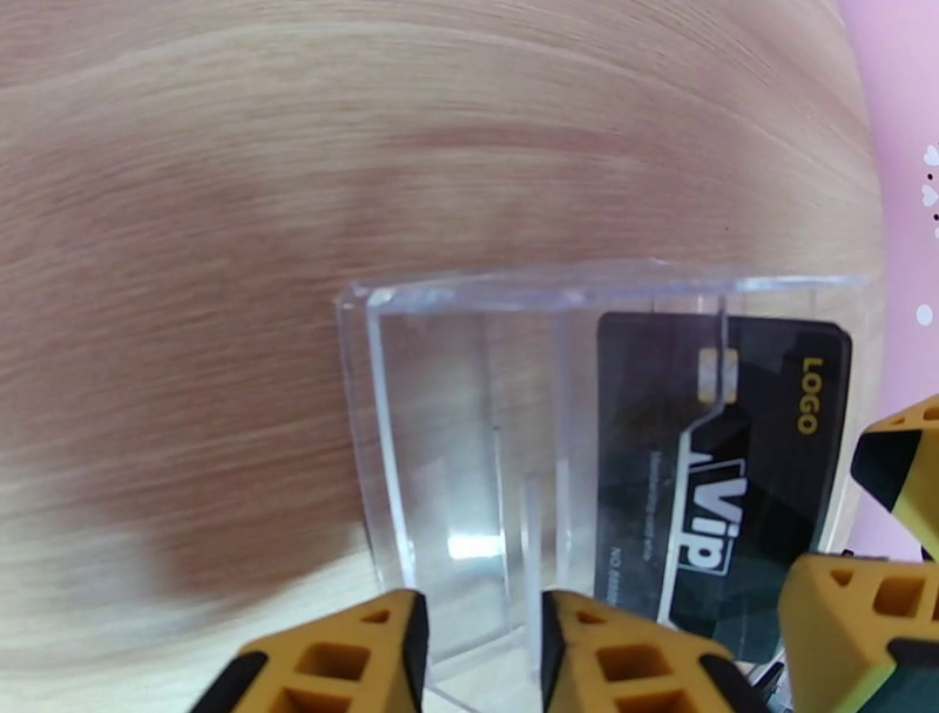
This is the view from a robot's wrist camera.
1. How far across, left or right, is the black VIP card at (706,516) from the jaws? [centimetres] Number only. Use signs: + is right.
5.0
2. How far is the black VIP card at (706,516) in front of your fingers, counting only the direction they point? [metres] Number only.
0.013
